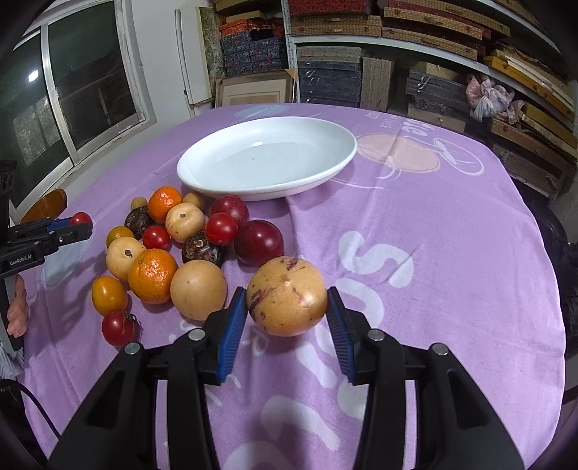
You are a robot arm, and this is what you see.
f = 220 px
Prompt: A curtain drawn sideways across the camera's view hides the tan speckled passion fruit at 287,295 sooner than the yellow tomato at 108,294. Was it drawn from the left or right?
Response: right

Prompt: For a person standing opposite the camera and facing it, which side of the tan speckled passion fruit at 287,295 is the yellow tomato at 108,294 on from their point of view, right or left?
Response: right

